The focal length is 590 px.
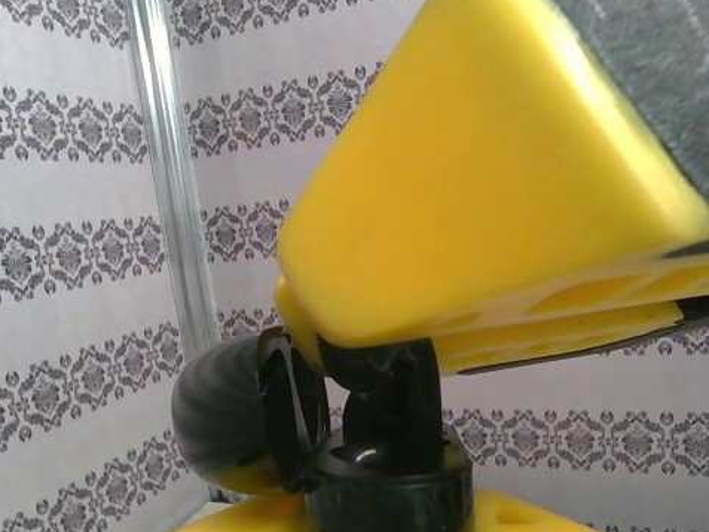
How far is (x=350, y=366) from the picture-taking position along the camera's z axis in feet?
0.22

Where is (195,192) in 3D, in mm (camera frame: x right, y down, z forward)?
(-203, -93, 771)

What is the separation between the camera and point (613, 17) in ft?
0.16

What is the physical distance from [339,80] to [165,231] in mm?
292

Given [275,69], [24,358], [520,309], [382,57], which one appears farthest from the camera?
[275,69]

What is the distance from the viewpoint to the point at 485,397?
2.157ft

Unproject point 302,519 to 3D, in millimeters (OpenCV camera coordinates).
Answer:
(-7, 33, 74)

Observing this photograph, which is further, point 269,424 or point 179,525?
point 179,525

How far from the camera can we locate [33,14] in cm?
62.7

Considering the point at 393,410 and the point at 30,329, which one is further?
the point at 30,329

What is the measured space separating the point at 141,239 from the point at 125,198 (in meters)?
0.05

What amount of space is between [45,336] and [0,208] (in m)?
0.13

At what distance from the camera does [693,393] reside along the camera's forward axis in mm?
568

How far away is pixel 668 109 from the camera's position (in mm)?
48

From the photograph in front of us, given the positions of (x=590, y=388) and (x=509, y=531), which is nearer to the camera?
(x=509, y=531)

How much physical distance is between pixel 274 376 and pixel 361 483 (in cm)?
1.8

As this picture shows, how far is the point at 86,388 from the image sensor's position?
2.097 ft

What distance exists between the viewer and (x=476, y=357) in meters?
0.09

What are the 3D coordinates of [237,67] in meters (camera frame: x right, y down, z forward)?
(-0.139, -0.236, 0.724)

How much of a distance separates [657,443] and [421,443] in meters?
0.63

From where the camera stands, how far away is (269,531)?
0.07 meters

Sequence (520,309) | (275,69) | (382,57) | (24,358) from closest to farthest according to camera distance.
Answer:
(520,309), (24,358), (382,57), (275,69)

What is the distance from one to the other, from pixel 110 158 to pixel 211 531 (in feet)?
2.29
